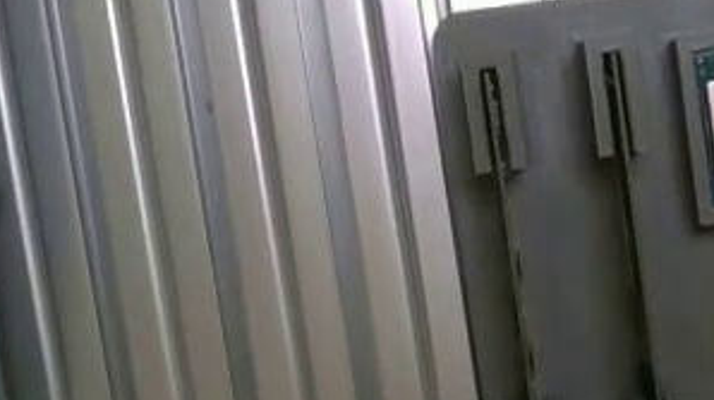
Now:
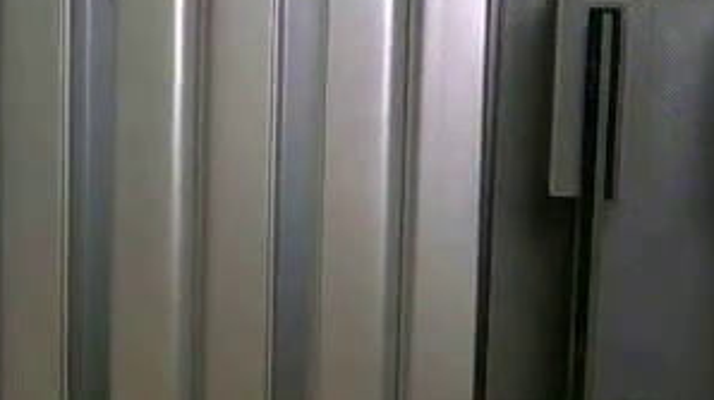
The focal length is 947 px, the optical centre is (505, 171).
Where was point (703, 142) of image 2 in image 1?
[565, 128]
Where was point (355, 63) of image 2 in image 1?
[358, 119]
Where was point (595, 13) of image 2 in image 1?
[482, 72]
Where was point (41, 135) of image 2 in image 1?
[183, 194]
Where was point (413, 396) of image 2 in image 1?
[427, 307]
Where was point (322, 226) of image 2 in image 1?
[356, 217]
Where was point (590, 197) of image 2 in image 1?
[498, 170]
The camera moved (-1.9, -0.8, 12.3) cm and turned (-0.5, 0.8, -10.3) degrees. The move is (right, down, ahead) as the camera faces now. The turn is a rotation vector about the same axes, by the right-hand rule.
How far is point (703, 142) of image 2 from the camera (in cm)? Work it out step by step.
Same point in image 1: (565, 128)
Lens distortion: small
With the camera's turn undone = (565, 128) rotated by (0.5, -0.8, 10.3) degrees = (559, 130)
Parallax in x = 559 - 703 = -144 px
Pixels from centre = 559 - 505 = 54 px
Depth = (focal length * move right - pixels from centre * move ahead) / parallax = (947 * (-1.9) - 54 * 12.3) / (-144) = (-1799.3 - 664.2) / (-144) = -2463.5 / (-144) = 17.1 cm
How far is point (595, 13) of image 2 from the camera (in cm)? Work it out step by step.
Same point in image 1: (482, 72)
Lens distortion: small
With the camera's turn undone = (482, 72) rotated by (0.5, -0.8, 10.3) degrees = (488, 60)
Parallax in x = 488 - 595 = -107 px
Pixels from centre = 488 - 505 = -17 px
Depth = (focal length * move right - pixels from centre * move ahead) / parallax = (947 * (-1.9) - (-17) * 12.3) / (-107) = (-1799.3 - (-209.1)) / (-107) = -1590.2 / (-107) = 14.9 cm
